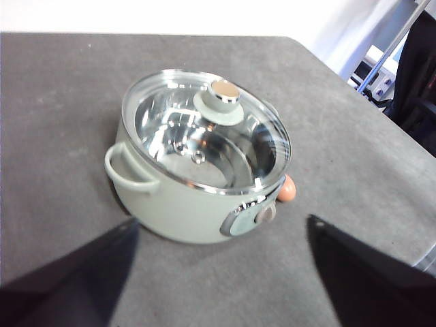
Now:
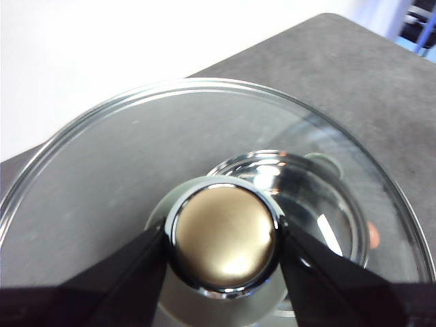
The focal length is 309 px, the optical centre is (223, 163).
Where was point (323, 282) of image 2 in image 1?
on the gripper
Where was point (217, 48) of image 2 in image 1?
[189, 19]
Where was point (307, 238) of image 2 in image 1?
on the gripper
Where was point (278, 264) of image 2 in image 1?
on the gripper
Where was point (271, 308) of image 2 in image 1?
moved
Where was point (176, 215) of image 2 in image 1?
moved
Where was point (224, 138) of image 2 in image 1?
hidden
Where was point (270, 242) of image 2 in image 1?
moved
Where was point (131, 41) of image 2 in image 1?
out of view
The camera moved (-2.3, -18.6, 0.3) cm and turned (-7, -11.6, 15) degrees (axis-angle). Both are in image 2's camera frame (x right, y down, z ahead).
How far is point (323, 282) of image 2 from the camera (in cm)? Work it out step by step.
Match in image 1: it moves with the camera, so can't triangulate
Estimated depth: about 8.3 cm
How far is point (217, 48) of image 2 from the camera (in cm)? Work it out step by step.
Match in image 1: (189, 19)
Lens distortion: small
With the camera's turn undone = (189, 19) rotated by (7, 11.6, -15) degrees = (208, -21)
Disparity in y = -21 - 48 = -69 px
Pixels from centre = -21 - 163 = -184 px
Depth = (focal length * move down - pixels from centre * move ahead) / disparity = (309 * (-18.6) - (-184) * 0.3) / (-69) = (-5747.4 - (-55.2)) / (-69) = -5692.2 / (-69) = 82.5 cm
